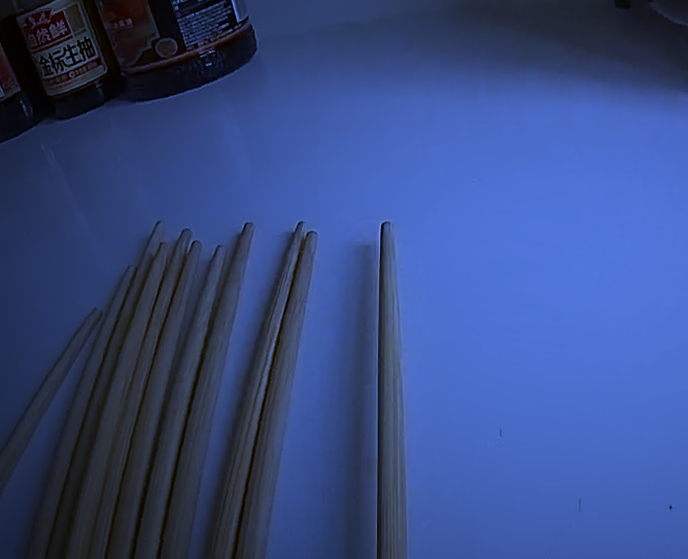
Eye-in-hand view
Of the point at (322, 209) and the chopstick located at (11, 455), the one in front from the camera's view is the chopstick located at (11, 455).
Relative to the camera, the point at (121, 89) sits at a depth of 46.8 centimetres.
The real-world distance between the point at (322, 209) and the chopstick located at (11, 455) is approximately 15.0 centimetres.
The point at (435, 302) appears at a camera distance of 20.1 centimetres.
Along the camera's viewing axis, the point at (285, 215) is 26.1 centimetres out.
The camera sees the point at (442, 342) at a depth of 18.6 centimetres.
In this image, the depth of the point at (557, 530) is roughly 13.2 centimetres.
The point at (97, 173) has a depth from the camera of 35.3 centimetres.
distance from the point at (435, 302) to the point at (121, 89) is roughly 37.3 centimetres
